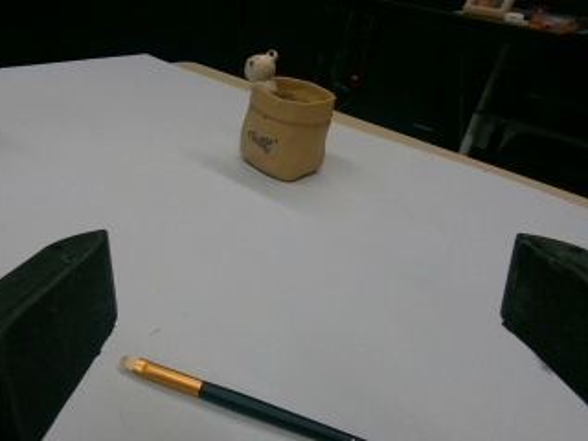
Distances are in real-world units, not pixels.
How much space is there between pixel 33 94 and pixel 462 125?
5.707 feet

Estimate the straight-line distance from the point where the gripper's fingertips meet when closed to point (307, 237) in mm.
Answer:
194

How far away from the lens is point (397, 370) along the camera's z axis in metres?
0.22

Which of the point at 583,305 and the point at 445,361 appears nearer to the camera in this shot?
the point at 583,305

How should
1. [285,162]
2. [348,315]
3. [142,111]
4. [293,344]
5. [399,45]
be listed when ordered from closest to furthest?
[293,344]
[348,315]
[285,162]
[142,111]
[399,45]

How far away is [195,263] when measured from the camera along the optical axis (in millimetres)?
263

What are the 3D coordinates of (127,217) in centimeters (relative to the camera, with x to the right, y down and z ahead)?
(-12.6, -0.2, 29.5)

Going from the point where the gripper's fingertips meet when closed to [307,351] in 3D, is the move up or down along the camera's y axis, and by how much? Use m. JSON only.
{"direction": "down", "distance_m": 0.063}

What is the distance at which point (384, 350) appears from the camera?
0.23 m

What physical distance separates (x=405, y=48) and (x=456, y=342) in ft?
6.61

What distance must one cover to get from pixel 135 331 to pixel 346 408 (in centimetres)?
11.7

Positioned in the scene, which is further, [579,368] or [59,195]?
[59,195]

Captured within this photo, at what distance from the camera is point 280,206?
0.34 meters

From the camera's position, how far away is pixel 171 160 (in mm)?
384

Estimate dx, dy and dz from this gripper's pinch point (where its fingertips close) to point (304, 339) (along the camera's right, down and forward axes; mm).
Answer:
(3, 58, 112)

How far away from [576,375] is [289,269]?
0.665 feet

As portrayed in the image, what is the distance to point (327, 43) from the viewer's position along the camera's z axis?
194.9 centimetres

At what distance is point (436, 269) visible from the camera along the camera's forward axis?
29.5 centimetres

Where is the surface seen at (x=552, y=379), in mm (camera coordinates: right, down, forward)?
(142, 88, 226)

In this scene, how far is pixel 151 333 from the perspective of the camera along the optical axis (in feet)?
0.69

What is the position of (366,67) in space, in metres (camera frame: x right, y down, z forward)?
(0.374, -0.797, 2.091)

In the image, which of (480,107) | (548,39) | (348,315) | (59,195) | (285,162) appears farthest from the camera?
(480,107)

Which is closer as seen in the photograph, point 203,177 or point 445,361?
point 445,361

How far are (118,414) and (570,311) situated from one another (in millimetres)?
176

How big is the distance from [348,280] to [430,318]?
56mm

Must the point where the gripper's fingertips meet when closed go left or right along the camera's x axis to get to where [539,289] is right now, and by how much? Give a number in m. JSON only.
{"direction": "right", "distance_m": 0.047}

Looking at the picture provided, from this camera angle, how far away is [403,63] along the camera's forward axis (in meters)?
2.01
